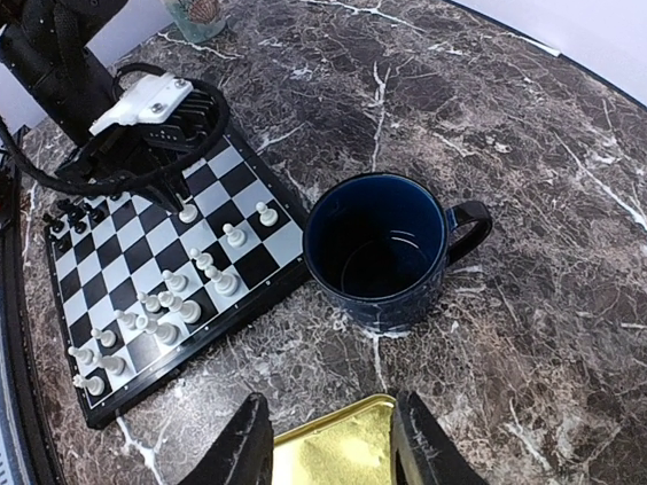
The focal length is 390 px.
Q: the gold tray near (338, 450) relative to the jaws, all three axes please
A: right 0.5 cm / down 16.7 cm / forward 8.3 cm
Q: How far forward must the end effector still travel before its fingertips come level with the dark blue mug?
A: 20.8 cm
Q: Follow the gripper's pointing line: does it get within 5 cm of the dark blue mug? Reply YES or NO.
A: NO
